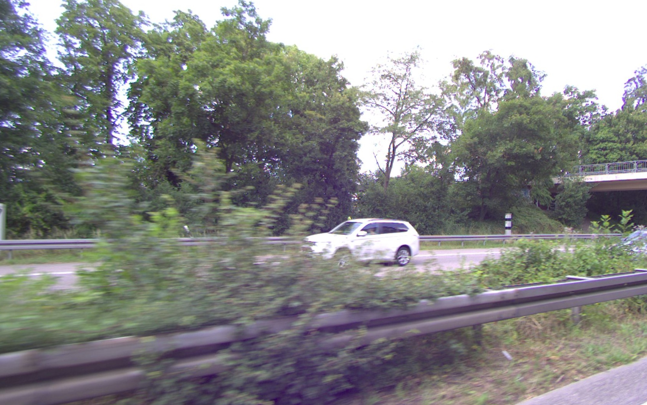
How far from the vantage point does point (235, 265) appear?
9.83 feet

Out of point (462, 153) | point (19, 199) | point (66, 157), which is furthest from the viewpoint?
point (462, 153)

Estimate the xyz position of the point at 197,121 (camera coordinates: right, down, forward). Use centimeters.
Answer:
(-541, -335, 1654)

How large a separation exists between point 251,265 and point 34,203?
17226 mm

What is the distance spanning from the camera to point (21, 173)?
16.0 meters

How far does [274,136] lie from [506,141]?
16.3 m

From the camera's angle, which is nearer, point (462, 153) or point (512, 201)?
point (462, 153)

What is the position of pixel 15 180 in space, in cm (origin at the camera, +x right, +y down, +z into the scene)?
(-1237, -83, 1545)

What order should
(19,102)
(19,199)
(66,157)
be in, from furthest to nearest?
1. (66,157)
2. (19,199)
3. (19,102)

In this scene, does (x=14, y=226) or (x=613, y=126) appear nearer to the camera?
(x=14, y=226)

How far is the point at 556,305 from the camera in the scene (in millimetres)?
4883

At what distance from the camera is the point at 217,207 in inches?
129

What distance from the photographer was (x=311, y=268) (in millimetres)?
2651

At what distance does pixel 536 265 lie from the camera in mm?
6714

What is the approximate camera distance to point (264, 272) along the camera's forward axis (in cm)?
306

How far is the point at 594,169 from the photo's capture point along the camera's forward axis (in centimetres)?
4258

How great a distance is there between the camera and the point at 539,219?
33.0 m

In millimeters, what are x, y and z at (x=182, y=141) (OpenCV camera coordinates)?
(-6412, -2658, 17417)

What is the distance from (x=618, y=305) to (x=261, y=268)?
603 centimetres

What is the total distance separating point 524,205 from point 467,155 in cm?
970

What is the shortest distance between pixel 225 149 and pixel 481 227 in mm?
18679

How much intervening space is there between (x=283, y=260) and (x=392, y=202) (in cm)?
2272

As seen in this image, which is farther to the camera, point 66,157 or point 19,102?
point 66,157
